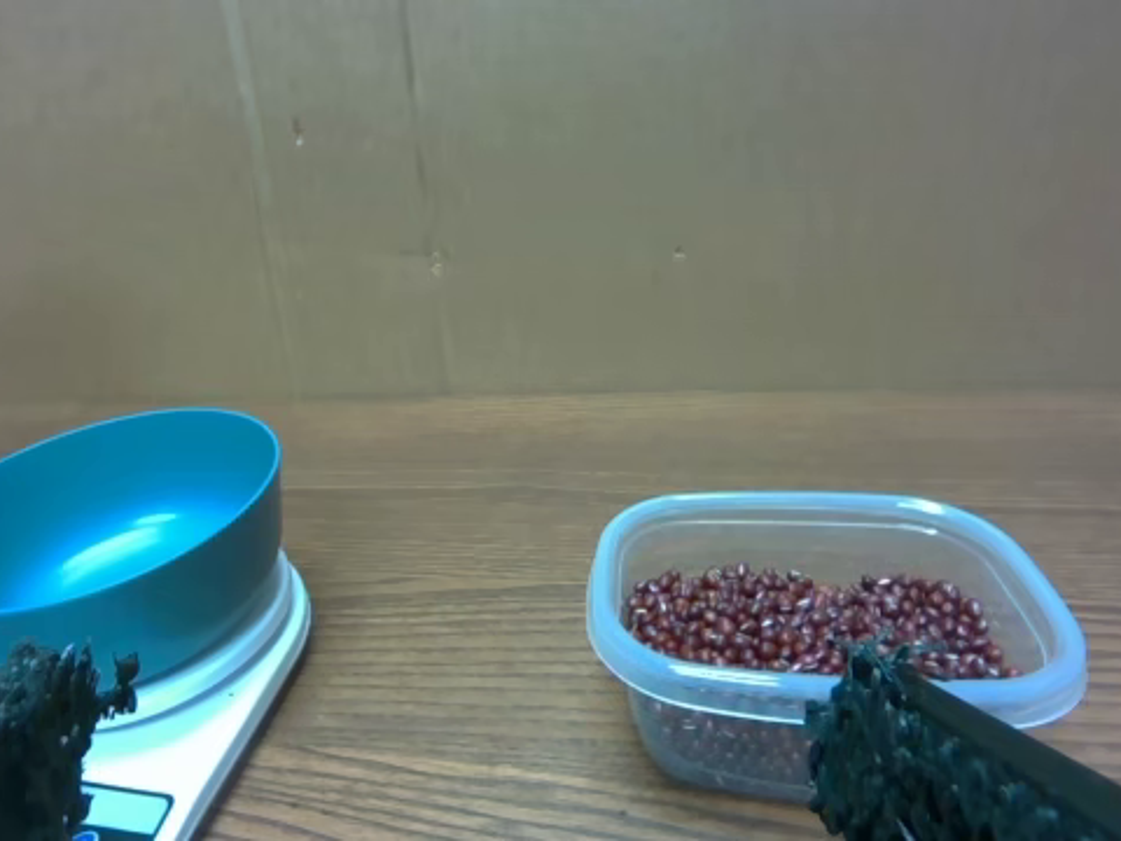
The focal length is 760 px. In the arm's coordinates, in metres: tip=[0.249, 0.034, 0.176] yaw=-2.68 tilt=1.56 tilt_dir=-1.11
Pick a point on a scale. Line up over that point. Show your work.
Scale: at (164, 755)
Going straight down, the gripper lands: below the picture
Offset right in the picture ≈ -0.140 m
Offset up in the picture ≈ 0.145 m
Picture right, in the arm's axes = (cos(yaw), sin(yaw)) = (cos(-2.68), sin(-2.68)) = (-0.895, -0.445)
Picture up, in the arm's axes = (-sin(yaw), cos(yaw)) = (0.445, -0.895)
Move = offset right × picture right + offset up × picture up = -0.140 × (-0.895, -0.445) + 0.145 × (0.445, -0.895) = (0.190, -0.067) m
Target = tip + move = (0.249, 0.034) + (0.190, -0.067) = (0.439, -0.033) m
Distance to move = √(0.190² + (-0.067)²) = 0.201 m
Lined up already (within 0.02 m)? 0.201 ≥ 0.02, so no
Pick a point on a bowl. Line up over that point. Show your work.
Bowl: at (96, 545)
Going straight down, the gripper lands: below the picture
Offset right in the picture ≈ -0.217 m
Offset up in the picture ≈ 0.267 m
Picture right, in the arm's axes = (cos(yaw), sin(yaw)) = (cos(-2.68), sin(-2.68)) = (-0.895, -0.445)
Picture up, in the arm's axes = (-sin(yaw), cos(yaw)) = (0.445, -0.895)
Move = offset right × picture right + offset up × picture up = -0.217 × (-0.895, -0.445) + 0.267 × (0.445, -0.895) = (0.313, -0.142) m
Target = tip + move = (0.249, 0.034) + (0.313, -0.142) = (0.562, -0.108) m
Distance to move = √(0.313² + (-0.142)²) = 0.344 m
Lined up already (within 0.02 m)? 0.344 ≥ 0.02, so no
